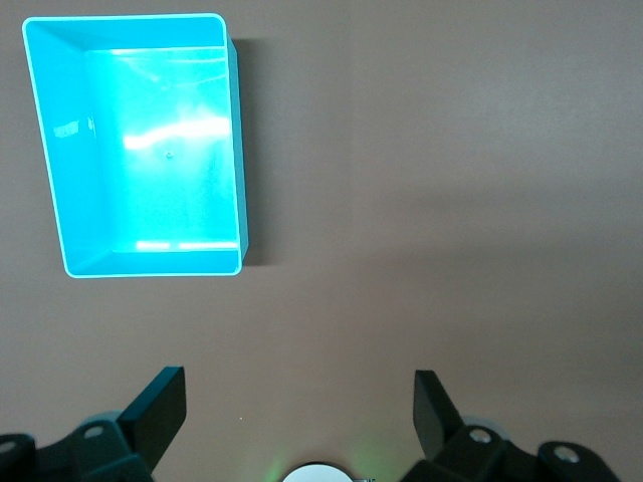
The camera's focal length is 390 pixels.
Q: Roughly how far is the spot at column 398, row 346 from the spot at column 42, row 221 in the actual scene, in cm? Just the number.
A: 60.8
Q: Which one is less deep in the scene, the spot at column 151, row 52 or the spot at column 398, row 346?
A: spot at column 151, row 52
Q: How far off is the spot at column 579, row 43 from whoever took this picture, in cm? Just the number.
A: 55.2
